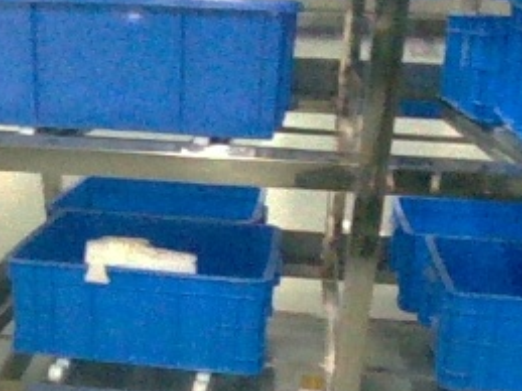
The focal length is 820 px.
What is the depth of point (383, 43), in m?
0.907
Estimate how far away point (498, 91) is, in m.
1.248
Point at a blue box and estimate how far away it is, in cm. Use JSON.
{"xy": [57, 59], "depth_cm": 104.4}
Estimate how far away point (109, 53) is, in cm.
103.2
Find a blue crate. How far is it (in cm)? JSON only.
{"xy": [150, 319], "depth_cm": 128.5}
